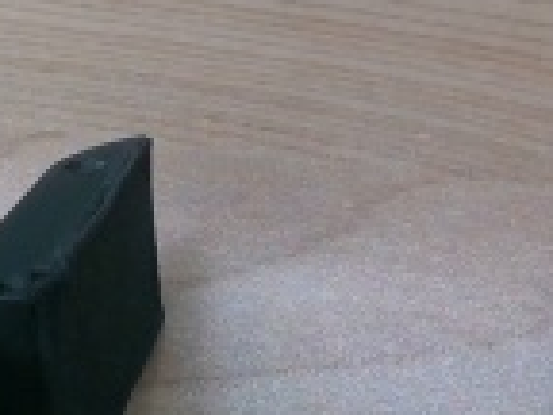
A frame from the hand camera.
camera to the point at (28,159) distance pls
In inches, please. Around 4.7 inches
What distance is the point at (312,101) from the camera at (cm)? Around 12.1 centimetres
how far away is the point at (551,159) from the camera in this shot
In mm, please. Around 114 millimetres
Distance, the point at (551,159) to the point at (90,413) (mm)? Around 71 millimetres
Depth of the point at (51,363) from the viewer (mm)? Around 68 millimetres
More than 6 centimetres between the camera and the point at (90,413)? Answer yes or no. Yes
